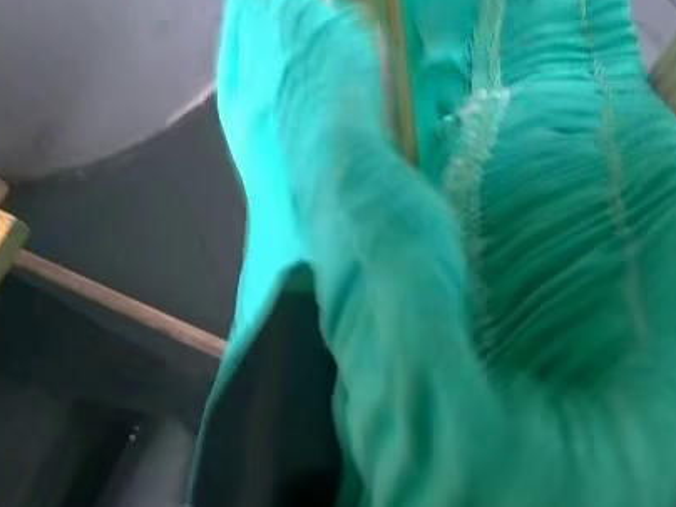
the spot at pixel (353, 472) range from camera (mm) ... 66
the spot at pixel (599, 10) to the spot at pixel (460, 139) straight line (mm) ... 40
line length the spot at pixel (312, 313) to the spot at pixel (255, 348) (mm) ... 7
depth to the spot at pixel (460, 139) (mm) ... 119
